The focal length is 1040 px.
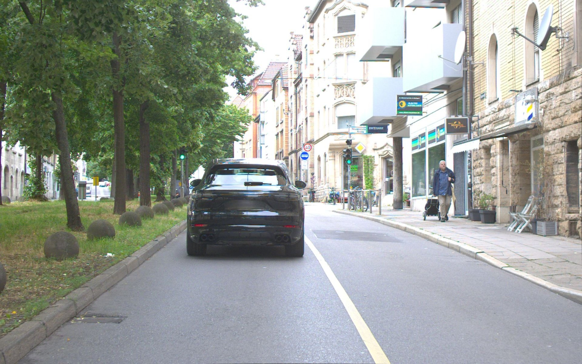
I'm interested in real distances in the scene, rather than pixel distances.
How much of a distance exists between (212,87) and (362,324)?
23244mm

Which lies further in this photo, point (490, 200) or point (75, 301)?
point (490, 200)

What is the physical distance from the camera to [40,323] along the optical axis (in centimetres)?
907

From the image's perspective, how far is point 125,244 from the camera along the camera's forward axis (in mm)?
16862

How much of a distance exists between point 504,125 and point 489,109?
2.35 metres

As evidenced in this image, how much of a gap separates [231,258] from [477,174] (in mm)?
15296

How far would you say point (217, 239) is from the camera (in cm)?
1646

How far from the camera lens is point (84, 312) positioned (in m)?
10.6

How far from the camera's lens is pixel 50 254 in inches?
604

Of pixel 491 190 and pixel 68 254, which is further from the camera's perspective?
pixel 491 190

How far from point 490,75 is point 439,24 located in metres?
8.28

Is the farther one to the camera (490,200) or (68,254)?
(490,200)

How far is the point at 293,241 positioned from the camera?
16.5 meters

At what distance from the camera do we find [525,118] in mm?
25819

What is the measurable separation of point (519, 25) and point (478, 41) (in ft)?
14.7

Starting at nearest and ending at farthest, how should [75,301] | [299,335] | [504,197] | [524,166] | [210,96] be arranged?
[299,335]
[75,301]
[524,166]
[504,197]
[210,96]

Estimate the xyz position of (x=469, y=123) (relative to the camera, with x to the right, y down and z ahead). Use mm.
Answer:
(5242, -1600, 30181)

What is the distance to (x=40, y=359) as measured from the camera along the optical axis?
323 inches

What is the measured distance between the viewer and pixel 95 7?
1456 centimetres

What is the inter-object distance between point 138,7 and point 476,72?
16.9 meters

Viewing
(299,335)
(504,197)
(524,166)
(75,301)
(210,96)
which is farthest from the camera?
(210,96)

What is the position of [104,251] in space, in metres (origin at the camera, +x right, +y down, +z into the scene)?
(-2.85, 1.12, 15.97)

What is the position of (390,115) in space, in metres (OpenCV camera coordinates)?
(4.21, -2.57, 42.95)
